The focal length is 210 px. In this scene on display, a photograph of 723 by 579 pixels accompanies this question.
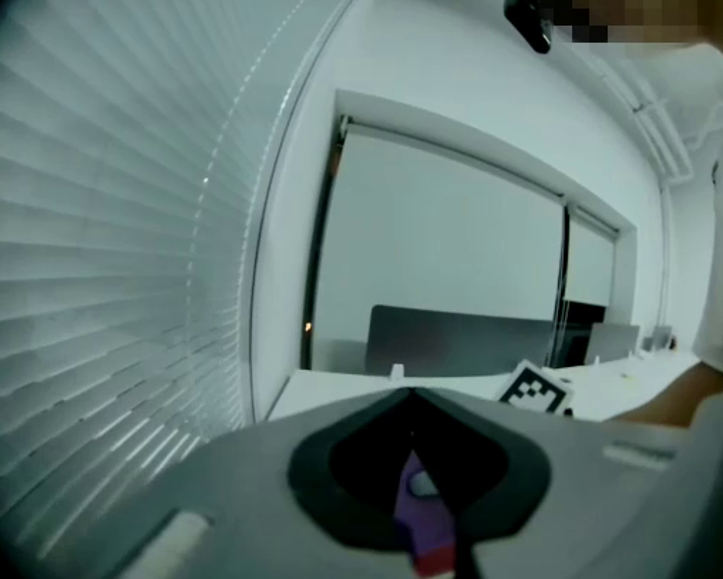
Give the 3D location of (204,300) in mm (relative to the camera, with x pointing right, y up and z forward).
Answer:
(-242, -18, 304)

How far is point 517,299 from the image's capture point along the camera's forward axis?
0.900 meters

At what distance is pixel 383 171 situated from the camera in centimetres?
81.2

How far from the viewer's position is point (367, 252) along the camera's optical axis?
0.832 metres

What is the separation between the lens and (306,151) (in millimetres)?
552

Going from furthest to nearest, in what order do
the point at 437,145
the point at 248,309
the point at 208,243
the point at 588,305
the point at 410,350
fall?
1. the point at 588,305
2. the point at 437,145
3. the point at 410,350
4. the point at 248,309
5. the point at 208,243

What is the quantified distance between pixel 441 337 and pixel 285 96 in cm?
80.4

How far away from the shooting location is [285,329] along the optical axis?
0.651m

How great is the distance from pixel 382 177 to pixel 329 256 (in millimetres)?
389

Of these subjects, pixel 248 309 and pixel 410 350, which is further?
pixel 410 350

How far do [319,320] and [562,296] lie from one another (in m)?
1.363

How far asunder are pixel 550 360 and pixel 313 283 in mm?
1409

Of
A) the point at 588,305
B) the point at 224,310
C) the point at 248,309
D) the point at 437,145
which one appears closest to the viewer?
the point at 224,310

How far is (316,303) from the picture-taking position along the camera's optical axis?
83.0 centimetres

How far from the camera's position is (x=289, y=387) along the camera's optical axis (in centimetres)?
59.2

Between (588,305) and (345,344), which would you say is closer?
(345,344)

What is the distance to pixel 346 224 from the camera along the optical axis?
0.817 m

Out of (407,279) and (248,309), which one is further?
(407,279)

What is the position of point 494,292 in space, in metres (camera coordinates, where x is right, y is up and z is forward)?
(0.622, -0.016, 0.887)

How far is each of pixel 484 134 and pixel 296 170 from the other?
79.2 centimetres

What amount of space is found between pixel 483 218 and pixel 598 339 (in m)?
0.993

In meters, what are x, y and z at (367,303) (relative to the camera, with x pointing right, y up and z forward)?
(0.025, -0.056, 0.845)

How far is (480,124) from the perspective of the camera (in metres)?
0.677
